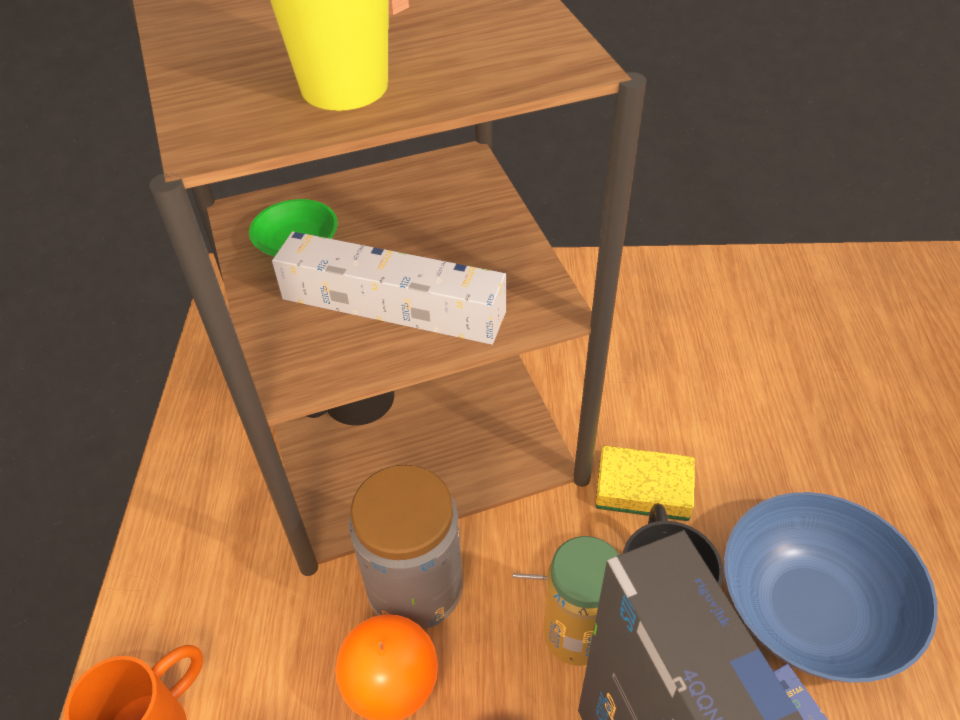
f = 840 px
Q1. Quick one: depth of the jar at (408,544)?
A1. Maybe 65.1 cm.

Q2. Does pixel (395,329) or the sponge at (645,482) sit farther from the camera?
A2. The sponge at (645,482) sits farther back.

Q3. What depth would a depth sensor at the camera report for the box at (392,286)?
A3. About 65.7 cm.

Q4. Along the viewing direction, how far away is pixel (201,191)?
A4. The depth is 78.1 cm.

Q5. How long would a straight line from the jar at (408,544) to the box at (392,286) be?
A5. I get 20.1 cm.

Q6. In this image, which is closer: pixel (421,26) or pixel (182,560)?
A6. Pixel (421,26) sits closer.

Q7. How far off is pixel (174,601) from whoever took this picture?
A7. Close to 77.8 cm.

Q8. Along the viewing direction, how far away is pixel (418,227)?
A8. Pixel (418,227) sits about 77.0 cm away.

